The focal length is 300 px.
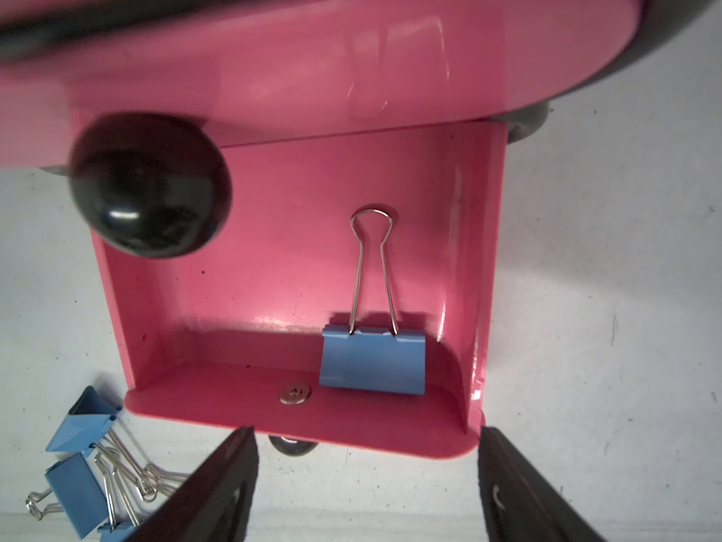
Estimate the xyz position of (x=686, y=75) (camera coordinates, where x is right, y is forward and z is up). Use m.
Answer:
(0.129, 0.116, 0.072)

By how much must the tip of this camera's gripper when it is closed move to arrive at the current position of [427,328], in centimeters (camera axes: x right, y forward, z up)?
(3.1, 5.7, 2.4)

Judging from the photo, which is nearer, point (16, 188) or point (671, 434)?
point (671, 434)

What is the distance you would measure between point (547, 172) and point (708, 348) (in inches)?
4.04

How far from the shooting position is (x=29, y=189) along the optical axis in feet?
0.635

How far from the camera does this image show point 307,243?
0.514ft

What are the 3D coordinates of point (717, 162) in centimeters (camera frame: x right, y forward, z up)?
(14.4, 11.9, 4.1)

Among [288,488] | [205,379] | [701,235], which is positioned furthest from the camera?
[288,488]

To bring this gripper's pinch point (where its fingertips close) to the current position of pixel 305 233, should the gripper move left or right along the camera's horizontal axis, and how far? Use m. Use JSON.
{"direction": "left", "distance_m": 0.031}

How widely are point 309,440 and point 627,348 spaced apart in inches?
5.93

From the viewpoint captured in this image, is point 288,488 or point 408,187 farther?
point 288,488

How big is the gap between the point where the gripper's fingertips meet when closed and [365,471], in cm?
10.2

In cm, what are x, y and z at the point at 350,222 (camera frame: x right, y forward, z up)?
(-0.5, 14.9, 2.2)

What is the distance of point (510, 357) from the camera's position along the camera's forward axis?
150mm

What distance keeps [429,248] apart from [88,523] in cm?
29.8

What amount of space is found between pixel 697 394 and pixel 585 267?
0.246 ft

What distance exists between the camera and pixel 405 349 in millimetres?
144

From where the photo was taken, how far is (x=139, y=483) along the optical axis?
21.6 cm

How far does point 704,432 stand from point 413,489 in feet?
0.469

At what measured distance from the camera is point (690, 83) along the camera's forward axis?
0.382ft

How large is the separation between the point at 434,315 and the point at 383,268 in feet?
0.110

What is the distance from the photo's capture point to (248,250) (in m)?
0.164

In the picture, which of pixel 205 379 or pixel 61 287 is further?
pixel 61 287

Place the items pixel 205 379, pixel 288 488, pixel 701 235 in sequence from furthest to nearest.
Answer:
pixel 288 488, pixel 205 379, pixel 701 235

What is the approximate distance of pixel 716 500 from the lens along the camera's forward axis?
141 mm

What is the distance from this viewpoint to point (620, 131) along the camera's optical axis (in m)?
0.124

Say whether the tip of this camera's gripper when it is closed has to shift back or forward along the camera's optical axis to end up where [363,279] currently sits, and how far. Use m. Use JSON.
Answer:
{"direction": "forward", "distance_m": 0.059}
